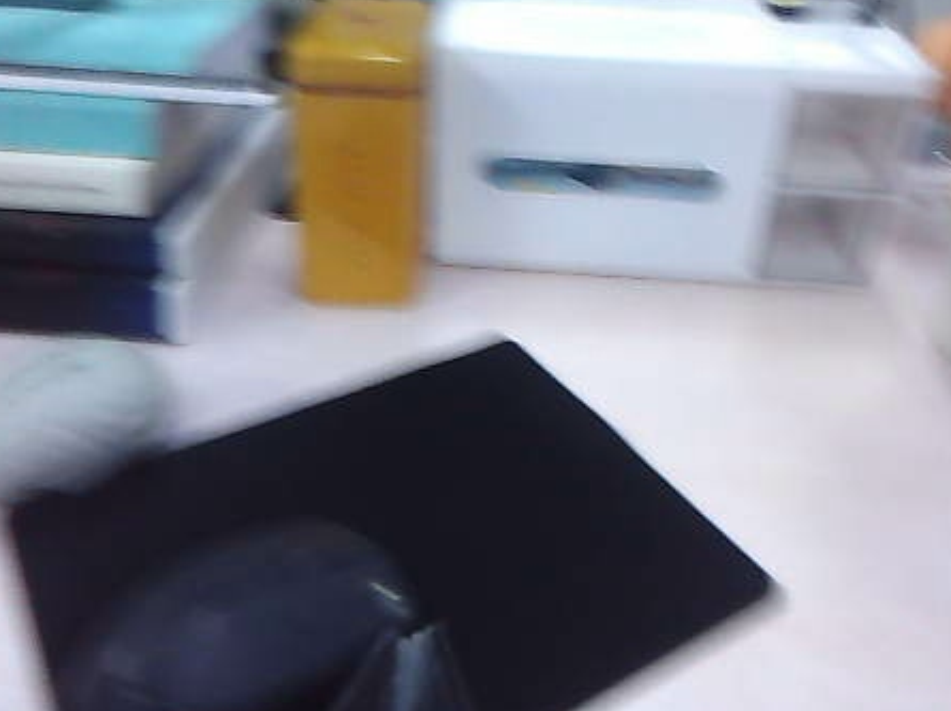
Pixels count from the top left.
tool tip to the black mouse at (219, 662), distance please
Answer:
Close to 20.1 cm.
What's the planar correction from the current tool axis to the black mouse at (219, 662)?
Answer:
It's 7.1 cm left and 15.5 cm down in the gripper's frame.
